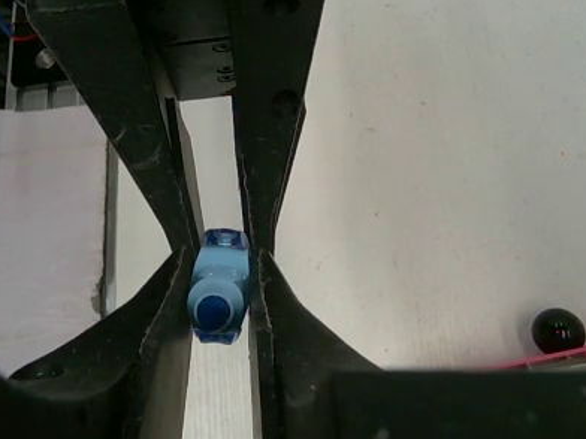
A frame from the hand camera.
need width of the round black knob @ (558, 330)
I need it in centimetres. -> 2.8
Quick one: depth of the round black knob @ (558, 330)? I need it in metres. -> 0.353
